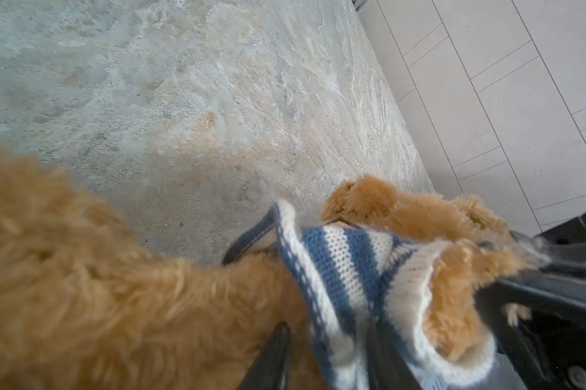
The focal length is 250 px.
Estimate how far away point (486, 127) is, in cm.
63.7
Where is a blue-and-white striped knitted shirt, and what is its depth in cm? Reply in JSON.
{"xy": [361, 274], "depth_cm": 8.7}
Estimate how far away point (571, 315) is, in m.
0.081
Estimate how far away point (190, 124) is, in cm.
27.1
